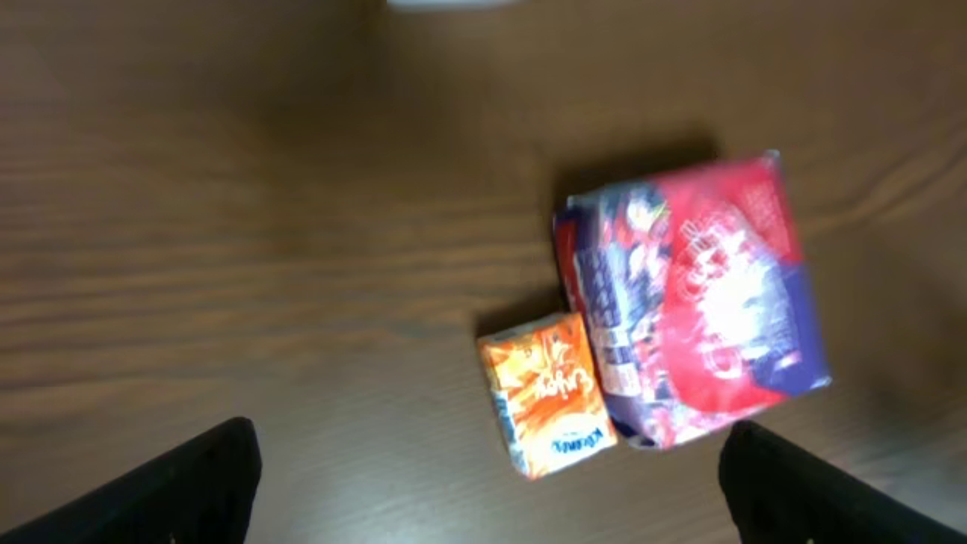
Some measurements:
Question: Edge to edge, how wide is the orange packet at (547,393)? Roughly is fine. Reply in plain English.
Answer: Approximately 5 cm.

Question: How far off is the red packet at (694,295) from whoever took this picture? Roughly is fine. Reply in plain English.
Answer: 23 cm.

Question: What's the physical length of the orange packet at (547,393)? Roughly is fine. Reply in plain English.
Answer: It comes to about 7 cm.

